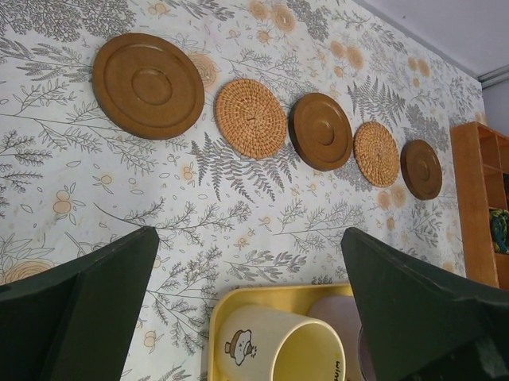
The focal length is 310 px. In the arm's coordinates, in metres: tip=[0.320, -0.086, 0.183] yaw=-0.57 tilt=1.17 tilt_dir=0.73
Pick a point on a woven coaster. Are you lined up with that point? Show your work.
Woven coaster: at (250, 114)
Going straight down, the gripper lands at: (155, 247)
Gap right in the picture ≈ 0.098 m
Gap up in the picture ≈ 0.159 m
Picture right, in the arm's axes = (cos(yaw), sin(yaw)) = (cos(-0.57), sin(-0.57)) = (0.842, -0.540)
Picture up, in the arm's axes = (-sin(yaw), cos(yaw)) = (0.540, 0.842)
Move = gap right × picture right + gap up × picture up = 0.098 × (0.842, -0.540) + 0.159 × (0.540, 0.842) = (0.168, 0.081) m
New position = tip + move = (0.320, -0.086) + (0.168, 0.081) = (0.488, -0.005) m
Length of the move = √(0.168² + 0.081²) = 0.187 m
Lined up (within 0.02 m)? 0.187 ≥ 0.02, so no
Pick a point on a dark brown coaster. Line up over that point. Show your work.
Dark brown coaster: at (147, 83)
Going straight down, the gripper lands at: (155, 247)
Gap right in the picture ≈ -0.021 m
Gap up in the picture ≈ 0.161 m
Picture right, in the arm's axes = (cos(yaw), sin(yaw)) = (cos(-0.57), sin(-0.57)) = (0.842, -0.540)
Picture up, in the arm's axes = (-sin(yaw), cos(yaw)) = (0.540, 0.842)
Move = gap right × picture right + gap up × picture up = -0.021 × (0.842, -0.540) + 0.161 × (0.540, 0.842) = (0.069, 0.147) m
New position = tip + move = (0.320, -0.086) + (0.069, 0.147) = (0.389, 0.061) m
Length of the move = √(0.069² + 0.147²) = 0.162 m
Lined up already (within 0.02 m)? 0.162 ≥ 0.02, so no
